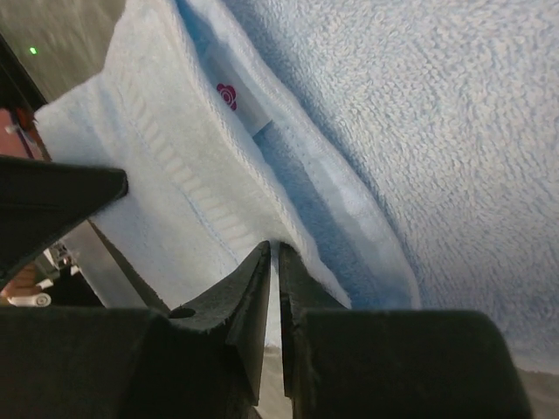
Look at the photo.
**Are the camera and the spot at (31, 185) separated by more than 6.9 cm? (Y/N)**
Y

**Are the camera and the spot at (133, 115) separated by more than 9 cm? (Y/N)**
Y

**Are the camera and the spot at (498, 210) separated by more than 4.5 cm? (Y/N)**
Y

